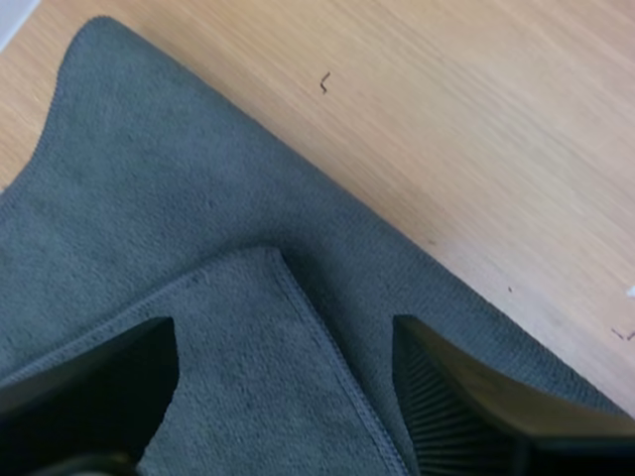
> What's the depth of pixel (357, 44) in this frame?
Around 17.1 cm
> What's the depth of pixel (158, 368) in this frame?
Around 11.0 cm
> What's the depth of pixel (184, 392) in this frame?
Around 16.9 cm
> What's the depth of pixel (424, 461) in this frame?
Around 8.9 cm
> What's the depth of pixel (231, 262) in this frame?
Around 16.8 cm
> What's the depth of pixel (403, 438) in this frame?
Around 15.3 cm
